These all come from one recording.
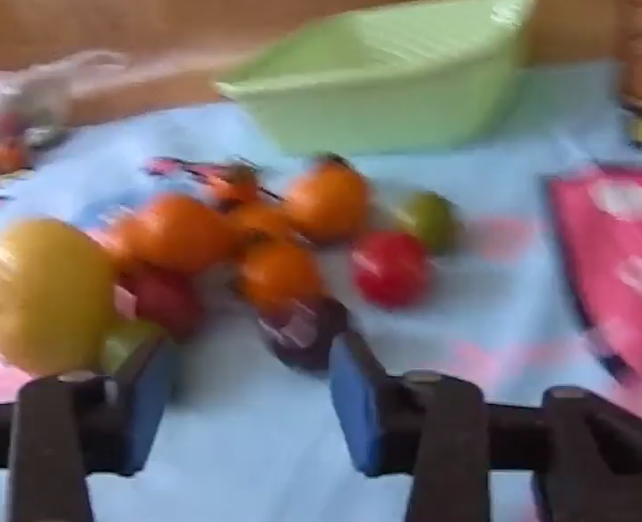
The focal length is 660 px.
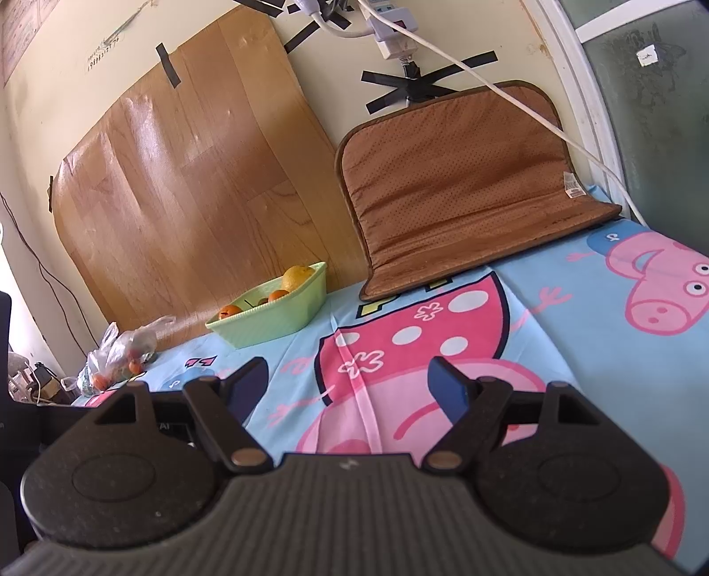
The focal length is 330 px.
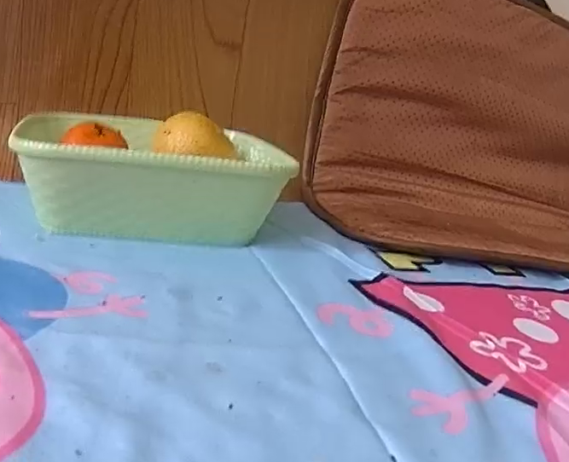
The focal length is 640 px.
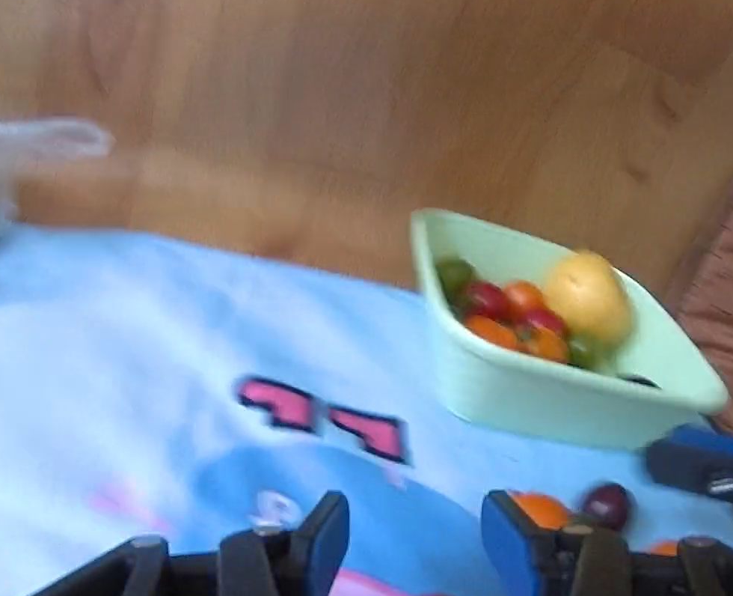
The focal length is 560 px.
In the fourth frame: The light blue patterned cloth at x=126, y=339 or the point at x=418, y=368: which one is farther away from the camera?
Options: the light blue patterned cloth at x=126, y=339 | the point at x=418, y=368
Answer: the point at x=418, y=368
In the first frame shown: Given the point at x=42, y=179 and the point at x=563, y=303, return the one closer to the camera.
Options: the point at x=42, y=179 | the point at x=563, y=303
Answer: the point at x=563, y=303
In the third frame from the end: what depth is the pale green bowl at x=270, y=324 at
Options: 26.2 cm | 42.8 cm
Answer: 42.8 cm
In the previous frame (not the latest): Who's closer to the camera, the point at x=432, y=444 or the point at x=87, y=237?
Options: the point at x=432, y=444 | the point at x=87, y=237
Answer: the point at x=432, y=444
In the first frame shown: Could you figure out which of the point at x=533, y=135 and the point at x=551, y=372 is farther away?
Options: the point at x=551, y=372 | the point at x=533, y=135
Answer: the point at x=533, y=135
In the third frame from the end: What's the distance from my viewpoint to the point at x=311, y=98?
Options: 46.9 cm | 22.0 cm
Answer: 46.9 cm
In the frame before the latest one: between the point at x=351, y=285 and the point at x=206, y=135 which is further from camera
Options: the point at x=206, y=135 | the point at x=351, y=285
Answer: the point at x=206, y=135
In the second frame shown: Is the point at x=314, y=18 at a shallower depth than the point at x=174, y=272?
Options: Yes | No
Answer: Yes
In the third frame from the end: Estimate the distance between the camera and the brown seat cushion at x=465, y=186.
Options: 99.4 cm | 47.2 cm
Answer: 47.2 cm
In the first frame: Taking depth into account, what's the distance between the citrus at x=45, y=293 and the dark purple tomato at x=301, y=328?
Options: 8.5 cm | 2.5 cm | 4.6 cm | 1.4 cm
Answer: 8.5 cm
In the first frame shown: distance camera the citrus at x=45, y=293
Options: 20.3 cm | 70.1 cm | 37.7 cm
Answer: 20.3 cm
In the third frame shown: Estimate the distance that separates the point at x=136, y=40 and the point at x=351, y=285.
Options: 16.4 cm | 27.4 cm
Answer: 27.4 cm
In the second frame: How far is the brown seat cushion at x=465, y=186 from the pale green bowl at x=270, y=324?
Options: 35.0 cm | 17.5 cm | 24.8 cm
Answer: 35.0 cm
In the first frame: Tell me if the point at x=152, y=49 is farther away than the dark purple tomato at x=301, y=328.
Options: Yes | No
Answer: Yes
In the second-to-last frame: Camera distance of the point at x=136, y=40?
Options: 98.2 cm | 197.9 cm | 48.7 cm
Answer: 48.7 cm
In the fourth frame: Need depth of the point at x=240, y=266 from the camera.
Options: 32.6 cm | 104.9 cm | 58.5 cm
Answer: 32.6 cm
